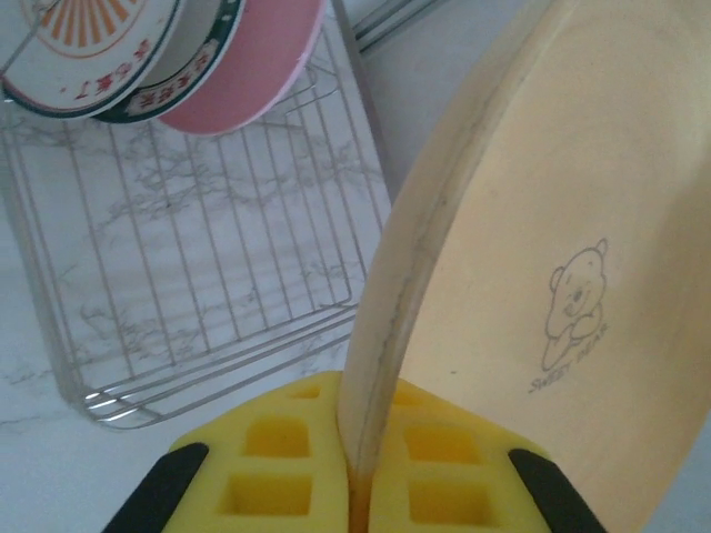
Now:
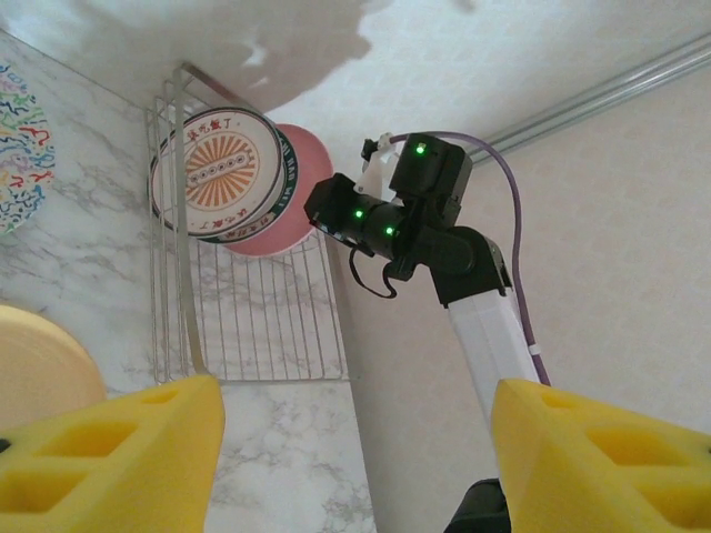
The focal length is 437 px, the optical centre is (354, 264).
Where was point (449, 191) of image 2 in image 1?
moved
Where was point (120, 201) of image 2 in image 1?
out of view
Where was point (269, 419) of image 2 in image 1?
[293, 369]
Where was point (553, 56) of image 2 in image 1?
out of view
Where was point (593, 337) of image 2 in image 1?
out of view
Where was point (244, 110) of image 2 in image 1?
out of view
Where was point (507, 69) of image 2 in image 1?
out of view
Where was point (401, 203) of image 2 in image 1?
out of view
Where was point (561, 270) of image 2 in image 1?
out of view
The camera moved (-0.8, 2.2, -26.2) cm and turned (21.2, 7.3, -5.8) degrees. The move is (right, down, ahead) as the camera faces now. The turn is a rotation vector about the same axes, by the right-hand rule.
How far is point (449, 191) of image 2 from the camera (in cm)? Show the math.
Match in image 1: it moved, so can't triangulate
Depth by eye ≈ 41.8 cm
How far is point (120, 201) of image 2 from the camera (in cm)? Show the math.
Match in image 1: out of view, so can't triangulate
Depth by eye ≈ 52.2 cm
